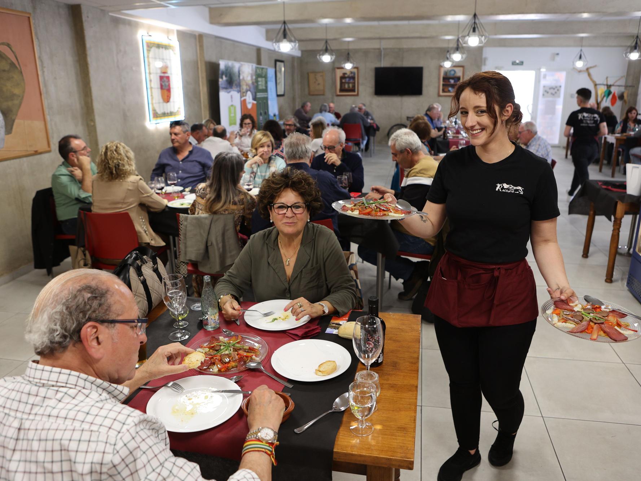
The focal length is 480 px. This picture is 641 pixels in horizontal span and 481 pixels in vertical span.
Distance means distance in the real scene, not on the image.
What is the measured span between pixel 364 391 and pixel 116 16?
6583 mm

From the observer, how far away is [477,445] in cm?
225

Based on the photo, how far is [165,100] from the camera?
7.71 metres

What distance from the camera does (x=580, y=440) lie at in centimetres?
253

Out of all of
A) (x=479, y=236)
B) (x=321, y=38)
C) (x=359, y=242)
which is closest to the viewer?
(x=479, y=236)

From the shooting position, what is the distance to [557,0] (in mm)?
7580

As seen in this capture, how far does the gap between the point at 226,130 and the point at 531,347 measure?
7.62 metres

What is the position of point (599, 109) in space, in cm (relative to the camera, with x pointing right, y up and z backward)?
(806, 379, -1400)

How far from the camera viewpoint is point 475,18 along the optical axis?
690 cm

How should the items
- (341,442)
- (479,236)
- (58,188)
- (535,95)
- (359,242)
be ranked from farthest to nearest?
(535,95), (58,188), (359,242), (479,236), (341,442)

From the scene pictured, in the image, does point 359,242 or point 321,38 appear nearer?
point 359,242

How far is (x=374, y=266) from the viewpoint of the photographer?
5.09 metres

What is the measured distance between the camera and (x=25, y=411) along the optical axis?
1.03 metres

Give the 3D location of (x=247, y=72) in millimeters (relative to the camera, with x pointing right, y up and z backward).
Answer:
(-1624, 3756, -10843)

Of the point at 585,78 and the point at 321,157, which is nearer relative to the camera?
the point at 321,157

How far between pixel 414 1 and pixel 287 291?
290 inches

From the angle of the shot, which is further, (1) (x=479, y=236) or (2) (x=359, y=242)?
(2) (x=359, y=242)

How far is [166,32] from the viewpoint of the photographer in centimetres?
780

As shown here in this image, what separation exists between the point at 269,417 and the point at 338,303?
0.83 meters

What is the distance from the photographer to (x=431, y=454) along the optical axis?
96.3 inches

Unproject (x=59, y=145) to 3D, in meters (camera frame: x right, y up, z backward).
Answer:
(-2.40, 0.87, -4.45)

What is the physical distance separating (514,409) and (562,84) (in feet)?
50.0

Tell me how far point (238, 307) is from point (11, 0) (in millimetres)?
4515
